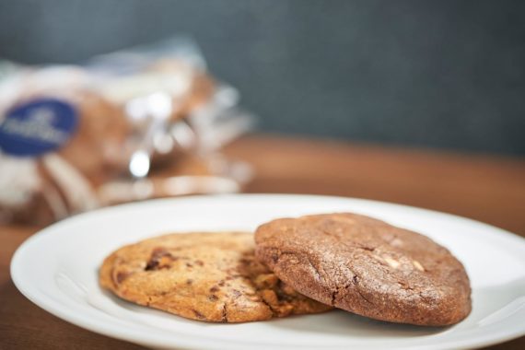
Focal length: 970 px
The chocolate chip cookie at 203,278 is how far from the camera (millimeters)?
333 millimeters
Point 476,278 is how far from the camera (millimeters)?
360 millimeters
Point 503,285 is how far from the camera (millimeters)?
349 millimeters
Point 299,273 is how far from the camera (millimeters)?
318 millimeters
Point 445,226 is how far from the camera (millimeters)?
405 millimeters
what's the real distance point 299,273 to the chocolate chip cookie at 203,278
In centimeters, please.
3.6 centimeters
